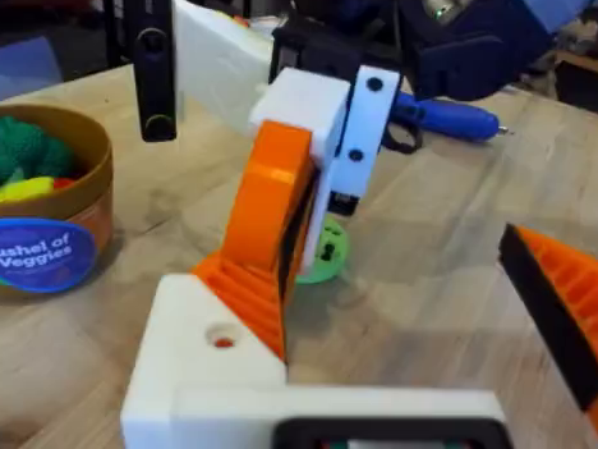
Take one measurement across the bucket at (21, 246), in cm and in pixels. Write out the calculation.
Real size ≈ 15.0 cm
Edge pixels: (0, 106), (0, 297)
Size in the image = 297 − 106 = 191 px
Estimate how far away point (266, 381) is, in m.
0.09
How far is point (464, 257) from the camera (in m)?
0.46
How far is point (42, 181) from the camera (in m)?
0.29
